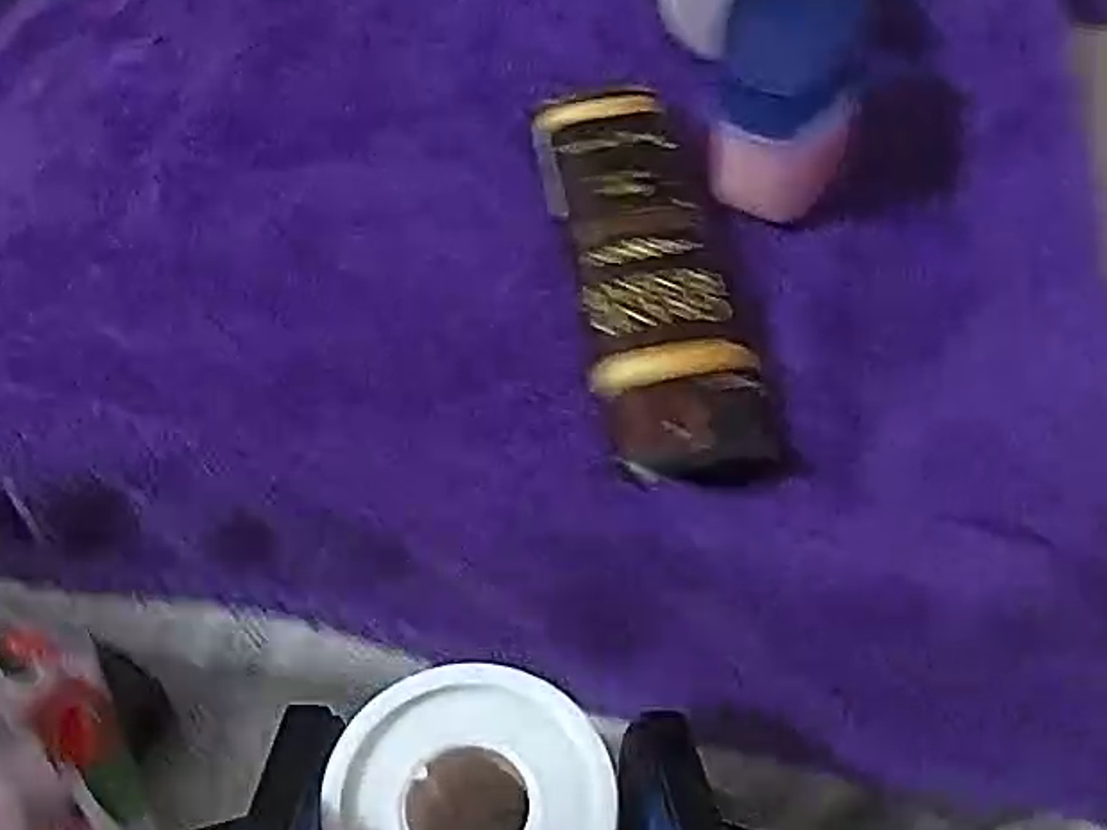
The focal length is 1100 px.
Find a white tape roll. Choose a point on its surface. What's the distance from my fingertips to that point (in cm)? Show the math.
Where the fingertips would meet: at (493, 764), depth ≈ 12.9 cm
White tape roll: at (465, 791), depth ≈ 10.6 cm
Forward = object depth − fingertip depth = 10.6 − 12.9 = -2.3 cm
Right of the fingertips ≈ -0.3 cm
Down from the fingertips ≈ -0.4 cm
Total distance = √(forward² + right² + down²) = √((-2.3)² + (-0.3)² + (-0.4)²) = 2.4 cm
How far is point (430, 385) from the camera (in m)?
0.166
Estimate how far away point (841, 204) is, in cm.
17.3
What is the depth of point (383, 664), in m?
0.147
